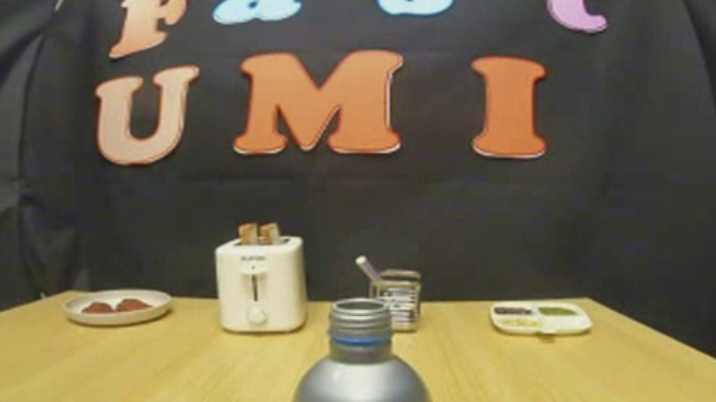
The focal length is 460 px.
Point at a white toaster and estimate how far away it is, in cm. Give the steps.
Position in the image: (254, 268)
Edges: (216, 288), (303, 283)
Apparent span = √((303 − 216)² + (288 − 283)²) = 87 px
Real span ≈ 14.1 cm
Distance = focal length × real span ÷ apparent span = 460 × 14.1 ÷ 87 = 74.6 cm
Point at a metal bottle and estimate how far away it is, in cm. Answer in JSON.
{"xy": [363, 396], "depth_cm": 20.2}
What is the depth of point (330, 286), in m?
1.013
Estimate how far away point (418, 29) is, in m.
0.941
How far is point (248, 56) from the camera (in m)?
0.977
